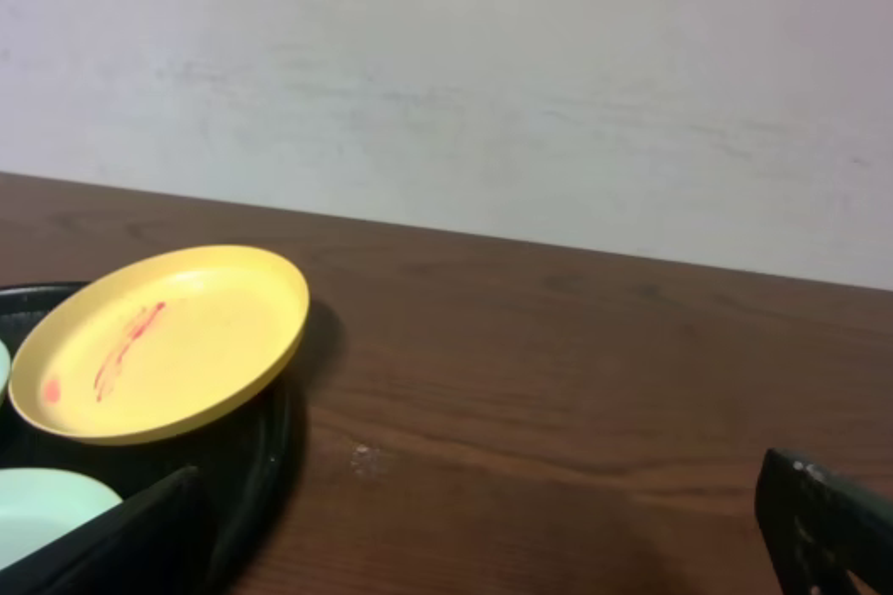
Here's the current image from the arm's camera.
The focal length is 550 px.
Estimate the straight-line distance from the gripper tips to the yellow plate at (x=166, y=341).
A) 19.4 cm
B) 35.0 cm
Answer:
B
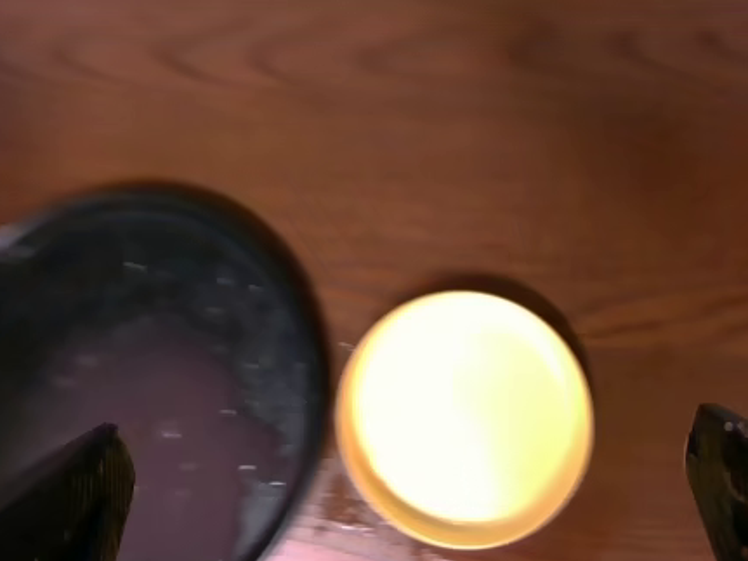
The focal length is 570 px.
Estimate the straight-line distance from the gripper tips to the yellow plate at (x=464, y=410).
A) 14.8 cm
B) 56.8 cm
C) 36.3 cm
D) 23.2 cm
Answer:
C
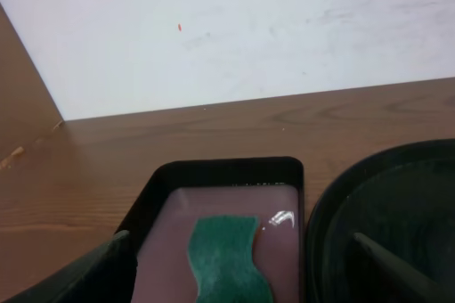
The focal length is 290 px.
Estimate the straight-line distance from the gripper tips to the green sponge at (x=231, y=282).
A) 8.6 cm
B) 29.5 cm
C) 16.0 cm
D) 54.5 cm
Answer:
C
